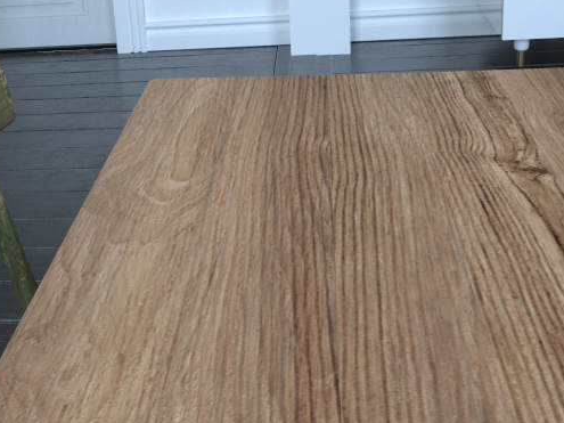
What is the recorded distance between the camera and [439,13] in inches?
154

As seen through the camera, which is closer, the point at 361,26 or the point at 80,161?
the point at 80,161

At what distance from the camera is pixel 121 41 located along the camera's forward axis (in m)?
3.99

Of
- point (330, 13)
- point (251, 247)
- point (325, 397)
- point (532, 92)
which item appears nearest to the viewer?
point (325, 397)

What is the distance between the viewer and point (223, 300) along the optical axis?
599mm

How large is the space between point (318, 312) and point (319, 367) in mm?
57

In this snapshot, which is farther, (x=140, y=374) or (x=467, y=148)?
(x=467, y=148)

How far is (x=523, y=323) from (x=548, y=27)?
3.00 metres

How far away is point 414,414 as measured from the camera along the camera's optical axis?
0.49m

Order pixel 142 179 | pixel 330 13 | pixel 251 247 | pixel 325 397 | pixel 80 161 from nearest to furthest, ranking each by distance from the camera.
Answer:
pixel 325 397
pixel 251 247
pixel 142 179
pixel 80 161
pixel 330 13

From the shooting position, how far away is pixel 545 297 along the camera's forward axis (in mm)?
598

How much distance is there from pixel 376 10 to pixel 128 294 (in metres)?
3.46

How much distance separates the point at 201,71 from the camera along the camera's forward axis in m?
3.71

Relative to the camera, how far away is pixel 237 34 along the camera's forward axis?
157 inches

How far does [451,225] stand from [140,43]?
11.3 feet

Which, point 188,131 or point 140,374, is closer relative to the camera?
point 140,374

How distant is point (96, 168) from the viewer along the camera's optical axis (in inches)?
111

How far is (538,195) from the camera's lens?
731mm

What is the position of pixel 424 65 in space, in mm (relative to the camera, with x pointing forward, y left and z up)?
(3622, -502, 520)

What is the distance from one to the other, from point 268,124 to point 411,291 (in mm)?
322

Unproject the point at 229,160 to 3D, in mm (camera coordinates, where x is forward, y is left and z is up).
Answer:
(812, 43, 42)

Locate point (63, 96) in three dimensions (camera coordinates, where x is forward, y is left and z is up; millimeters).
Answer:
(3494, 776, 408)

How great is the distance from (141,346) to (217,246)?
13 centimetres
